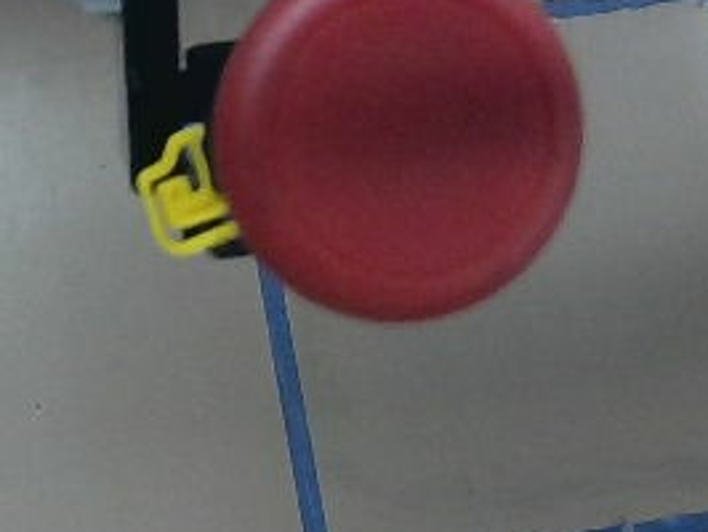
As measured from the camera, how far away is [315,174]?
6.25 inches

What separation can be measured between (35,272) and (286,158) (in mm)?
396

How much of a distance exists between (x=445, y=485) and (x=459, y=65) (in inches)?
15.70

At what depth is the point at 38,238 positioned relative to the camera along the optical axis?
0.54 m

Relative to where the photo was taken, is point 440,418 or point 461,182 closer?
point 461,182

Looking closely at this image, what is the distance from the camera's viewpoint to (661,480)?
55.6 cm

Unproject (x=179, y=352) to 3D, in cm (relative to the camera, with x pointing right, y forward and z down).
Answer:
(-7.6, 53.4, 3.8)

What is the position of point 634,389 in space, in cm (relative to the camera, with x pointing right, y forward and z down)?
(12.0, 56.3, 5.4)

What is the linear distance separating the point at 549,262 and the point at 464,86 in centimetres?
41.5

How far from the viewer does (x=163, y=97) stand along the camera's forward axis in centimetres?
19.5

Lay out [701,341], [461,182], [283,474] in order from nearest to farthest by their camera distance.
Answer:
[461,182] → [283,474] → [701,341]

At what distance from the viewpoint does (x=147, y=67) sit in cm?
19.4

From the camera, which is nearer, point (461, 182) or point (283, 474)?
point (461, 182)

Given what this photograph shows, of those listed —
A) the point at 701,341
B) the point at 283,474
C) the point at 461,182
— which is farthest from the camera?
the point at 701,341

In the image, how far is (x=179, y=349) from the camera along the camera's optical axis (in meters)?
0.53

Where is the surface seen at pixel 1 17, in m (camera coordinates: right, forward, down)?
(-0.162, 0.553, -0.115)

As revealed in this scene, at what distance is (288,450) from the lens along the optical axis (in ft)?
1.75

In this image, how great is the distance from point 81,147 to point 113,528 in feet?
0.55

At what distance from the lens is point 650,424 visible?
56.1cm

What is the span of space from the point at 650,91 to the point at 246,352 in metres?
0.23

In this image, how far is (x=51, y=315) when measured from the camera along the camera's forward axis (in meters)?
0.53

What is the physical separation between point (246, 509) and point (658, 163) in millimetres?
245
